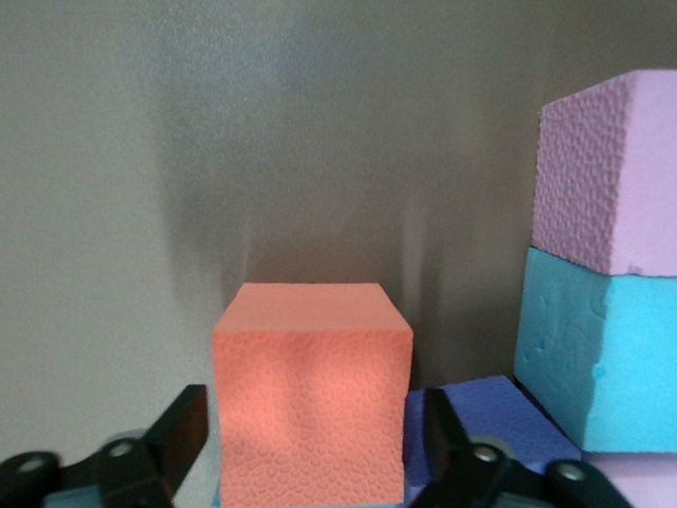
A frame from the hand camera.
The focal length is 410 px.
[request] Tell me whether the spot at pixel (246,403) is closer to the camera than the spot at pixel (185,194). True or false?
[reply] True.
[request] Find the depth of the spot at pixel (426,50). Report lengths in cm.
[reply] I'd estimate 16.3 centimeters.
[request] For the log: distance between the spot at pixel (32,65) and the spot at pixel (533,70), in cm?
[reply] 19.7 centimeters or so.
[request] Which is nearest the camera out of the spot at pixel (659,114) and the spot at pixel (21,382)?
[reply] The spot at pixel (659,114) is nearer the lens.
[request] For this image, determine the depth of the spot at pixel (533,70). Report lengths in cm.
[reply] Roughly 16.7 centimeters.
[request] The spot at pixel (32,65): less than 30 centimeters from camera? True or false?
[reply] True.
[request] Distance between the spot at pixel (426,50) and the spot at pixel (246,403) please
Report lengths in cm.
[reply] The distance is about 14.7 centimeters.
[request] how far is it the spot at pixel (185,194) to the spot at pixel (659,114)
Report lengths in cm.
[reply] roughly 16.4 centimeters
